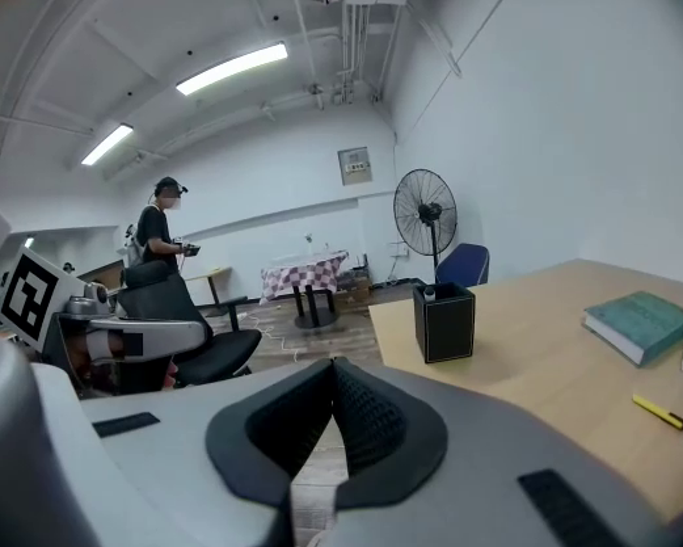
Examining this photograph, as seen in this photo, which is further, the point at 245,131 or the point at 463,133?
the point at 245,131

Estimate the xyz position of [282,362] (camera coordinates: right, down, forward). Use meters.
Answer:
(-0.489, 0.751, 1.558)

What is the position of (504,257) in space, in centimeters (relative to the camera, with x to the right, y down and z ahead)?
(107.9, -9.2, 111.1)

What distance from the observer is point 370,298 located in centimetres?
273.0

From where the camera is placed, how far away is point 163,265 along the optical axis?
115.9 cm

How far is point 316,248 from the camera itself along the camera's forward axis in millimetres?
3038

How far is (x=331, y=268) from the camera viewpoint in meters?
1.906

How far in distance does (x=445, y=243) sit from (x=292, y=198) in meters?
2.219

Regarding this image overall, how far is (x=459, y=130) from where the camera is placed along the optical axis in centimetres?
119.4

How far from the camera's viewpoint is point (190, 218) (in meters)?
2.930

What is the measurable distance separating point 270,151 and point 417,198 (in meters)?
2.407

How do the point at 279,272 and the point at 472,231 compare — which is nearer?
the point at 472,231

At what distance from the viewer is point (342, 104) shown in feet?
8.159

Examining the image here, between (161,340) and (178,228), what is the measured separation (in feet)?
13.469

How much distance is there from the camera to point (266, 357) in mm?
1654

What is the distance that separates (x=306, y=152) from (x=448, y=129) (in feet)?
6.846

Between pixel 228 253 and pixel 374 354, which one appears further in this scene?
pixel 228 253

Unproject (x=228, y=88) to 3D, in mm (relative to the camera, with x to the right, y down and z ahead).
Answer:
(-1561, -2559, 1875)

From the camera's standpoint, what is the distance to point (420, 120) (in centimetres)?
171.6

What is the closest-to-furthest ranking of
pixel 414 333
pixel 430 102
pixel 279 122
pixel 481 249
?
1. pixel 414 333
2. pixel 481 249
3. pixel 430 102
4. pixel 279 122

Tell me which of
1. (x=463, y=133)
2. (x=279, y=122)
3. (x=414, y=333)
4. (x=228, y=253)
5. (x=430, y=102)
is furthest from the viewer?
(x=228, y=253)

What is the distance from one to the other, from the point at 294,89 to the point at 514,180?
2888 mm

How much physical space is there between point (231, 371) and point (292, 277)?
1.030 meters
